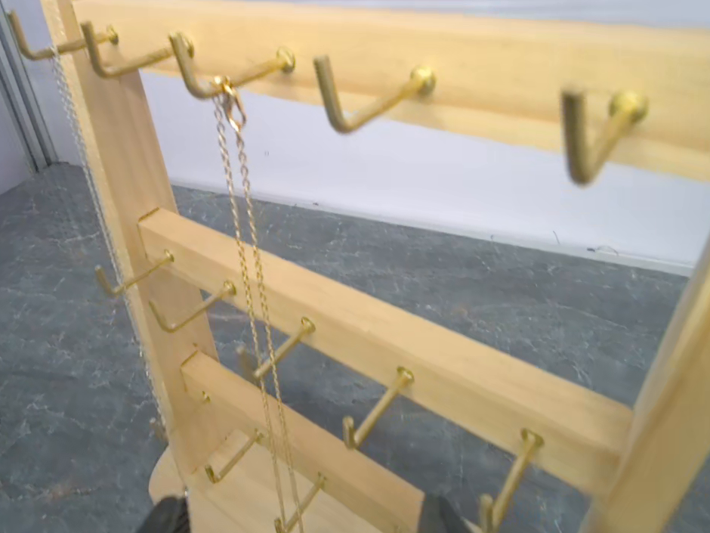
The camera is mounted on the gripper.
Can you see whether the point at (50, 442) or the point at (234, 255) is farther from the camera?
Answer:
The point at (50, 442) is the farther one.
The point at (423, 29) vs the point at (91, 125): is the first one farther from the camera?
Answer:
No
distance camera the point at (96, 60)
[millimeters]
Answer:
Depth: 158 mm.
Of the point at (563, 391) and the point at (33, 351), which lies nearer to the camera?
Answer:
The point at (563, 391) is closer to the camera.
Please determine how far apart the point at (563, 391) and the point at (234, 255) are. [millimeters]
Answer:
They're about 122 mm apart.
